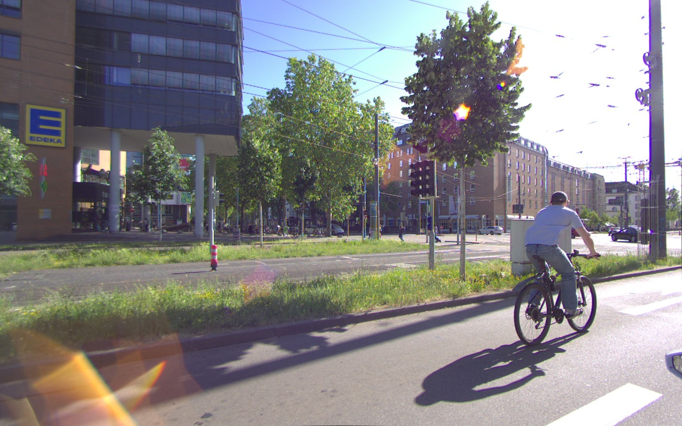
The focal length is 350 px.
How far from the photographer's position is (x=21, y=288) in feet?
26.6

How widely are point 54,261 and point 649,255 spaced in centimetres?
2085

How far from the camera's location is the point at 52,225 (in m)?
28.3

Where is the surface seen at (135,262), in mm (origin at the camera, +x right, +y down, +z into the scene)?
(-7841, 1710, 13172)

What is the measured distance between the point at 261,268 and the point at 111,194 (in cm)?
2834

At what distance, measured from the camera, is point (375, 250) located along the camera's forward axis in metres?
19.3

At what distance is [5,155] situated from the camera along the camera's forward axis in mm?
13368

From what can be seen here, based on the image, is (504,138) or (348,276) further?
(348,276)

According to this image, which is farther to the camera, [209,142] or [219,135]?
[209,142]

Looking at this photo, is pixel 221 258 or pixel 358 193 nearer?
pixel 221 258

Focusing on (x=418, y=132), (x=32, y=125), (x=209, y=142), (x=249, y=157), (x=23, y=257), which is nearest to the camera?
(x=418, y=132)

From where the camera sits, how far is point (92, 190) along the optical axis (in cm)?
3387

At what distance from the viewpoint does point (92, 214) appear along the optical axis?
3379 centimetres

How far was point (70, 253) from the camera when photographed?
13554 millimetres

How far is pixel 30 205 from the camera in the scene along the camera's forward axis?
27.6 metres

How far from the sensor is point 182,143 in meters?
39.6

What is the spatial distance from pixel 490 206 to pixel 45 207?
71.4 meters

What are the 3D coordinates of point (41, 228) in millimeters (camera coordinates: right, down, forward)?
(-24155, 960, 27903)

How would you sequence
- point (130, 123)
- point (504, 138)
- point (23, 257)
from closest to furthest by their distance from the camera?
point (504, 138), point (23, 257), point (130, 123)

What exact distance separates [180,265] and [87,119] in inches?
1103

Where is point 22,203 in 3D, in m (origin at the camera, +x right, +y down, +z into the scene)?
(-25.12, -0.87, 27.35)

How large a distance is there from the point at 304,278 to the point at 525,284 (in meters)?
6.44

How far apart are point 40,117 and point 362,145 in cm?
2895
